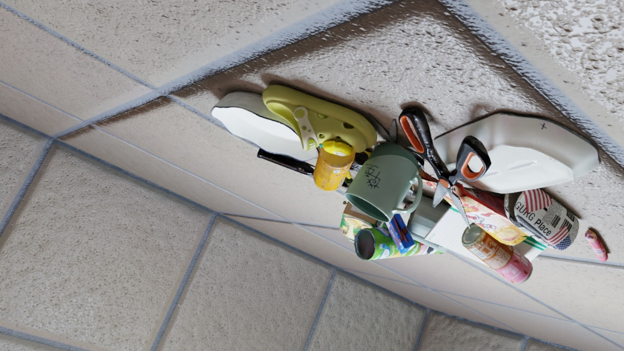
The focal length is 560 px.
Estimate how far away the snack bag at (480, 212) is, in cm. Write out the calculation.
Endpoints: (422, 170), (523, 241)
Actual size ≈ 20.5 cm
Size in the image = sqrt((523 - 422)^2 + (241 - 170)^2) = 123 px
Depth = focal length * actual size / size in the image = 560 * 20.5 / 123 = 93.3 cm
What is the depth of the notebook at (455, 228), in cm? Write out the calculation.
Endpoints: (436, 223), (533, 260)
Actual size ≈ 19.8 cm
Size in the image = sqrt((533 - 436)^2 + (260 - 223)^2) = 104 px
Depth = focal length * actual size / size in the image = 560 * 19.8 / 104 = 106.6 cm
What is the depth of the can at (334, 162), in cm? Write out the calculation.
Endpoints: (340, 141), (327, 191)
Actual size ≈ 9.0 cm
Size in the image = sqrt((340 - 327)^2 + (191 - 141)^2) = 52 px
Depth = focal length * actual size / size in the image = 560 * 9.0 / 52 = 96.9 cm
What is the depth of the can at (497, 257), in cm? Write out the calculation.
Endpoints: (464, 229), (528, 278)
Actual size ≈ 15.1 cm
Size in the image = sqrt((528 - 464)^2 + (278 - 229)^2) = 81 px
Depth = focal length * actual size / size in the image = 560 * 15.1 / 81 = 104.4 cm
